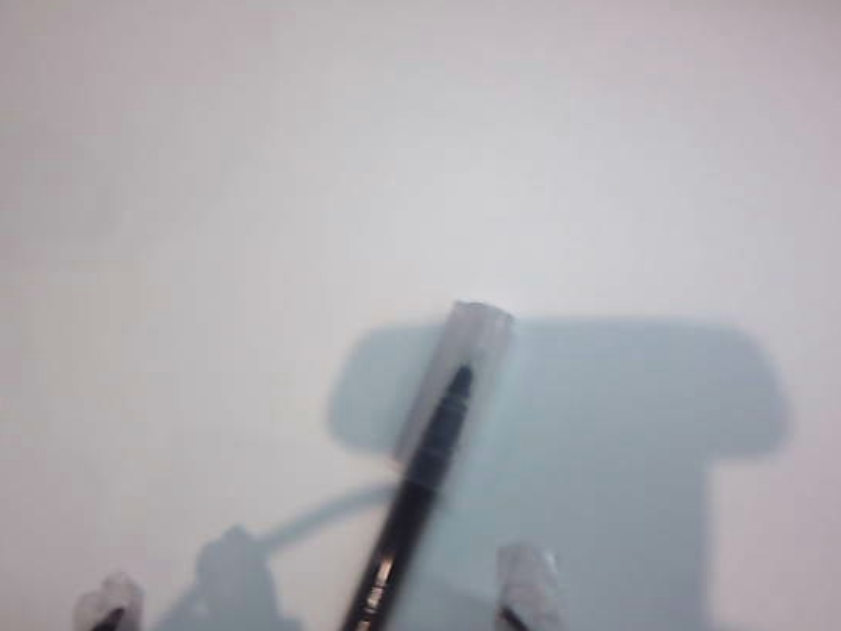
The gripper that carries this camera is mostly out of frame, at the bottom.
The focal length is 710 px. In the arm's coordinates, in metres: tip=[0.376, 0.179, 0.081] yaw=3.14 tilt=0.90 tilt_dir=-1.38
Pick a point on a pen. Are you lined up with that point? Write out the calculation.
Pen: pixel (410, 505)
Going straight down, the gripper lands at: (384, 612)
Offset right in the image ~ 0.005 m
Offset up in the image ~ 0.020 m
Image right, in the arm's axes = (cos(yaw), sin(yaw)) = (cos(3.14), sin(3.14)) = (-1.000, 0.002)
Image up, in the arm's axes = (-sin(yaw), cos(yaw)) = (-0.002, -1.000)
Move = offset right * image right + offset up * image up = 0.005 * (-1.000, 0.002) + 0.020 * (-0.002, -1.000) = (-0.005, -0.020) m
New position = tip + move = (0.376, 0.179) + (-0.005, -0.020) = (0.371, 0.159) m
Distance to move = sqrt((-0.005)**2 + (-0.020)**2) = 0.021 m
Lined up (within 0.02 m)? 0.021 >= 0.02, so no
